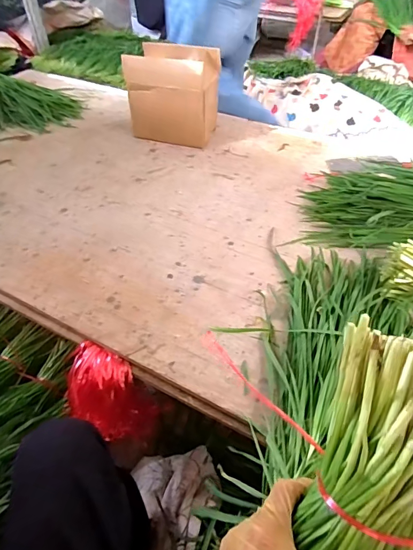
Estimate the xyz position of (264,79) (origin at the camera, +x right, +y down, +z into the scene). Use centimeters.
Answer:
(26.4, -89.0, 179.0)

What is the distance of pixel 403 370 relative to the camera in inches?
10.57

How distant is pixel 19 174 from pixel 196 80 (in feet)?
1.663

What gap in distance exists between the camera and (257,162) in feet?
3.419

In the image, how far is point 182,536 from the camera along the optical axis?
0.639 m

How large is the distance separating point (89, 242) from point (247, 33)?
95.3cm

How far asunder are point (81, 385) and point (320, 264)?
484 millimetres

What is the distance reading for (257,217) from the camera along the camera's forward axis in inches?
34.48

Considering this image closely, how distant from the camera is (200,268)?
30.06 inches

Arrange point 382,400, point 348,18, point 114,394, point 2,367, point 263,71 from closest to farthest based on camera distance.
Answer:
point 382,400 → point 114,394 → point 2,367 → point 263,71 → point 348,18

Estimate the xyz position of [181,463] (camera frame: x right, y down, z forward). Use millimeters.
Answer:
(-51, 391, 812)

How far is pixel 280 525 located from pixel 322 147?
1.008m

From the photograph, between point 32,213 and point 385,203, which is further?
point 32,213

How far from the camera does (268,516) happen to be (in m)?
0.285

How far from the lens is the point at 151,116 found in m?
1.099

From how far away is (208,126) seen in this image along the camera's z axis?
1088 millimetres

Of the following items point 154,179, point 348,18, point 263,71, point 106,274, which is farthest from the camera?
point 348,18

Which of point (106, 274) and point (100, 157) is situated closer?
point (106, 274)

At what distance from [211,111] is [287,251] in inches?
20.75

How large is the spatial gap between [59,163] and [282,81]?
3.805 ft

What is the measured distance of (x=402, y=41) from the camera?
1861 mm

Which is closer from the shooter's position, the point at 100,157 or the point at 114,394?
the point at 114,394

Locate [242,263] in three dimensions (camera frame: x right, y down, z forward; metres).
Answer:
(0.070, -0.023, 0.773)
